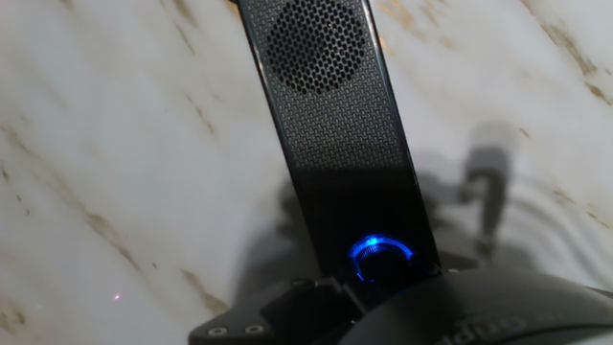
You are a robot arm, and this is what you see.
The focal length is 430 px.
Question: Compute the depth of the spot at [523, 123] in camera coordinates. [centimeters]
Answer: approximately 26.0 centimeters

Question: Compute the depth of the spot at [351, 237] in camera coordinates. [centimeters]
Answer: approximately 20.3 centimeters

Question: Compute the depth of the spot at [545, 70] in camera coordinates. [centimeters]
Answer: approximately 25.6 centimeters

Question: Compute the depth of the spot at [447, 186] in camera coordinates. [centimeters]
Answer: approximately 26.6 centimeters

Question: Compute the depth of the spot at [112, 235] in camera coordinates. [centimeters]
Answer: approximately 28.0 centimeters

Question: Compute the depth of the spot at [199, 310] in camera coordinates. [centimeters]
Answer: approximately 28.4 centimeters

